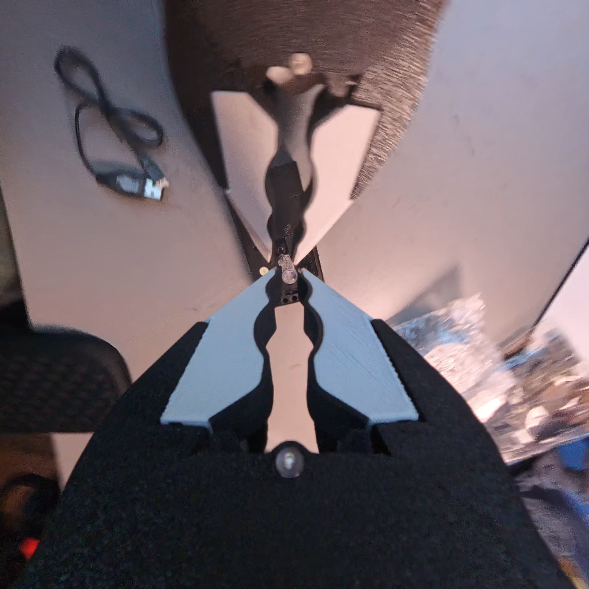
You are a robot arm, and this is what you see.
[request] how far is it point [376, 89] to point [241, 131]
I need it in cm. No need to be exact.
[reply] 6 cm
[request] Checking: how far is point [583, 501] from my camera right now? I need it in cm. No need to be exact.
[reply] 28 cm
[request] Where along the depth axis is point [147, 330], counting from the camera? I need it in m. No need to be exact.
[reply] 0.26 m
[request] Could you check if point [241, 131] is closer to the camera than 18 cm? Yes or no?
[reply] Yes
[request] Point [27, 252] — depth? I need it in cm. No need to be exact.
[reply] 22 cm
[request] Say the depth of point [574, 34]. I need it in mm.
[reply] 171 mm
